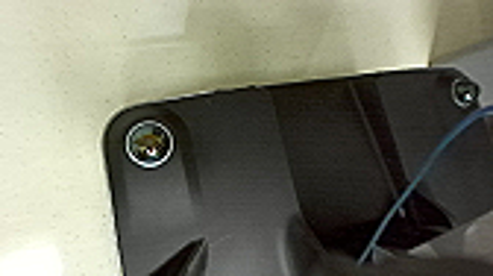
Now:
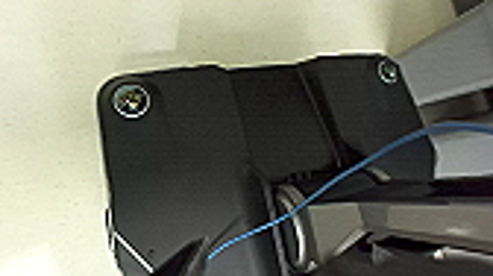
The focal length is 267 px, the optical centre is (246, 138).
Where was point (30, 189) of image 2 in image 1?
[23, 219]
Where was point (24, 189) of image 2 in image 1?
[16, 220]
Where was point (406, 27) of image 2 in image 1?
[452, 20]
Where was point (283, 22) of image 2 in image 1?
[316, 13]
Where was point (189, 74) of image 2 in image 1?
[222, 100]
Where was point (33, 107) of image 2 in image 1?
[23, 119]
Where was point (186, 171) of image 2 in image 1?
[221, 235]
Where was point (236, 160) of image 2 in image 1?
[284, 218]
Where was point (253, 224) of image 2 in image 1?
out of view
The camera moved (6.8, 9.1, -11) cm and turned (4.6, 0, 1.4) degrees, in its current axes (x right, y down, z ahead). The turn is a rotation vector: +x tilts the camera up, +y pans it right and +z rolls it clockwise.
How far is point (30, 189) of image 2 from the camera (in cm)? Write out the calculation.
In image 1: (23, 219)
Lens distortion: small
Corrected for the turn = (23, 219) rotated by (-4.6, 0, -1.4) degrees = (19, 249)
Disparity in y = 249 - 189 = 60 px
Pixels from centre = 249 - 138 = 111 px
Depth = (focal length · move down - pixels from centre · move ahead) / disparity = (267 · 9.1 - 111 · (-11)) / 60 = (2429.7 - (-1221)) / 60 = 3650.7 / 60 = 60.8 cm
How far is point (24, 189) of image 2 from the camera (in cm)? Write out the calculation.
In image 1: (16, 220)
Lens distortion: small
Corrected for the turn = (16, 220) rotated by (-4.6, 0, -1.4) degrees = (12, 250)
Disparity in y = 250 - 189 = 61 px
Pixels from centre = 250 - 138 = 112 px
Depth = (focal length · move down - pixels from centre · move ahead) / disparity = (267 · 9.1 - 112 · (-11)) / 61 = (2429.7 - (-1232)) / 61 = 3661.7 / 61 = 60.0 cm
